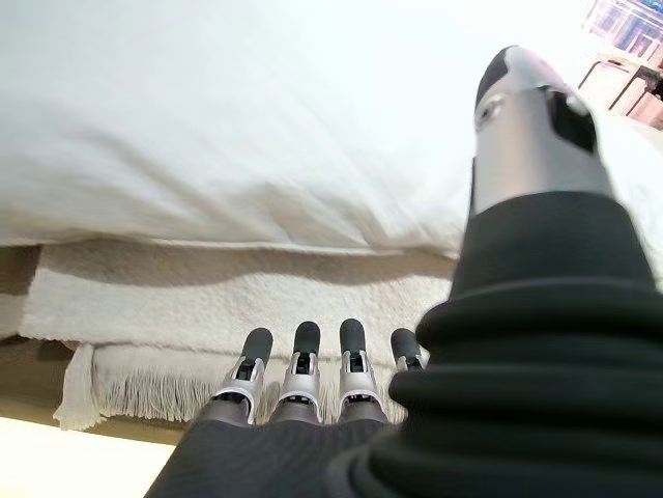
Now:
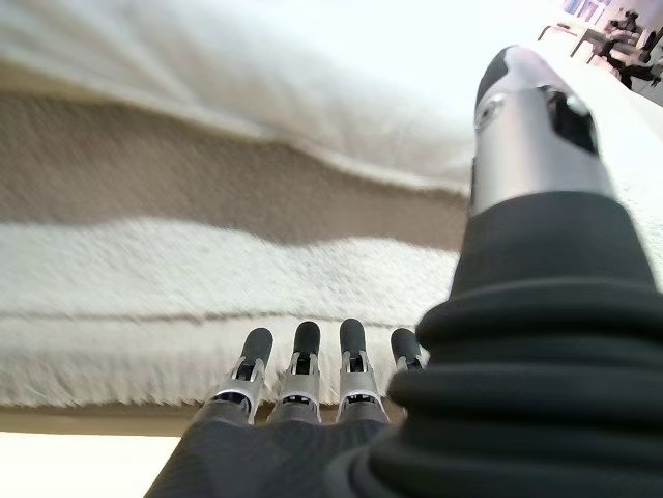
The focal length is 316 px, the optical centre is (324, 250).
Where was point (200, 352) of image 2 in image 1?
hidden
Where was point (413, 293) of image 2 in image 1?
hidden
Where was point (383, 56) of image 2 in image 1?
[462, 153]
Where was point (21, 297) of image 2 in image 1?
[160, 332]
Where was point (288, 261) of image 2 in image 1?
[364, 314]
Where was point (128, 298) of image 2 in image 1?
[239, 338]
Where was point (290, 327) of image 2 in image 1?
hidden
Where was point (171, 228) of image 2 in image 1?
[275, 283]
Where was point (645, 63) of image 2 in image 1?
out of view
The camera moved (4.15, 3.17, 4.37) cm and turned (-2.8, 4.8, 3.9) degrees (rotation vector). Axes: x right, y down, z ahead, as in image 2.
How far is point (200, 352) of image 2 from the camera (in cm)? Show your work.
Match in image 1: hidden, so can't triangulate
Depth ≈ 21.7 cm
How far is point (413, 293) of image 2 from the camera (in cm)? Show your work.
Match in image 1: hidden, so can't triangulate
Depth ≈ 25.8 cm
